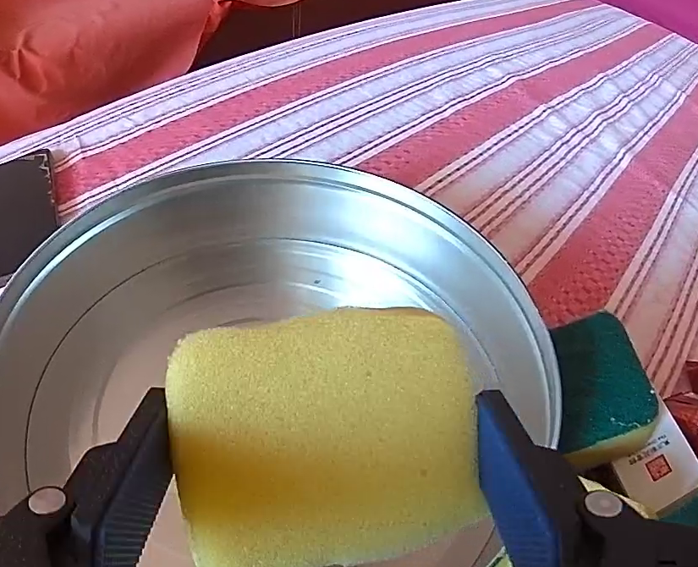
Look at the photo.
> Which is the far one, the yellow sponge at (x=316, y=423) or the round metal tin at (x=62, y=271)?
The round metal tin
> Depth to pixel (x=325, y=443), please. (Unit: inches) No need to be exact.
4 inches
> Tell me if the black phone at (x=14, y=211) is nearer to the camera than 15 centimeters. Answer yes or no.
No
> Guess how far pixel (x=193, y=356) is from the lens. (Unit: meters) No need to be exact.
0.11 meters
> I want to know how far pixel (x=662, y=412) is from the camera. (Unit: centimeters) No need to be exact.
23 centimeters
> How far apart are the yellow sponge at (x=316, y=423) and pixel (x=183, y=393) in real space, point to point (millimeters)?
29 millimeters
